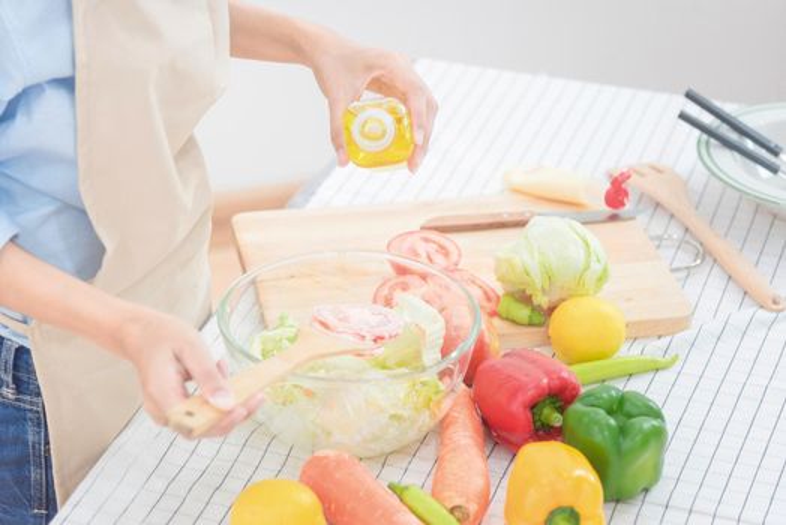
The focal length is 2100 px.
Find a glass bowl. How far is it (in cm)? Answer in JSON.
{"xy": [350, 381], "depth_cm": 175.4}
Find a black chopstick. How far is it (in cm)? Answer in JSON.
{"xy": [732, 144], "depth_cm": 219.4}
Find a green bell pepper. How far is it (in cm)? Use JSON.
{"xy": [618, 438], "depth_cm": 177.8}
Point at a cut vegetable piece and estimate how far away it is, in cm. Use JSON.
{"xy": [555, 185], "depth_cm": 217.2}
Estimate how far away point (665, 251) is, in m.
2.135
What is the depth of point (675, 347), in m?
1.986
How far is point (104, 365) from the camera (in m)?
1.935
